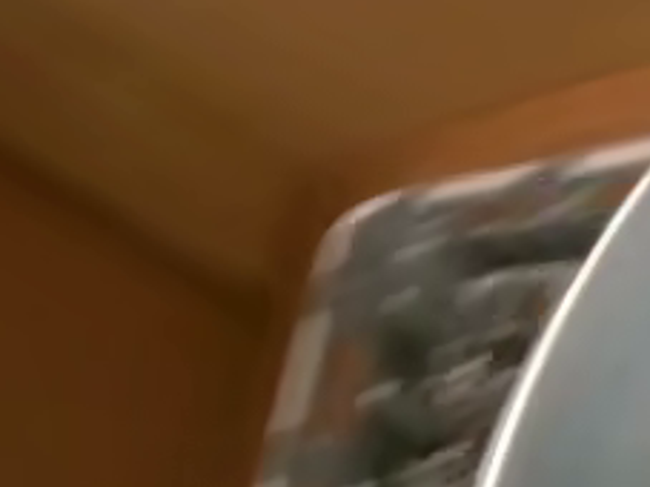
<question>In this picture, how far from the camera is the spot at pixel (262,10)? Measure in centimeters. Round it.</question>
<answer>around 63 cm</answer>
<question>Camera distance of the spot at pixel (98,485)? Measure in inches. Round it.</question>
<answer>around 25 in</answer>
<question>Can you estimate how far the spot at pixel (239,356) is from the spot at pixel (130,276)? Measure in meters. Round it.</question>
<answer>around 0.11 m</answer>
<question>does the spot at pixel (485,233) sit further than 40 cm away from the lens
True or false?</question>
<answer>true</answer>
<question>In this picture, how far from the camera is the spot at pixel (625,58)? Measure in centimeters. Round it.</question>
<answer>around 57 cm</answer>
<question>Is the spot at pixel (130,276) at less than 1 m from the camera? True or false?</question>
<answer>true</answer>
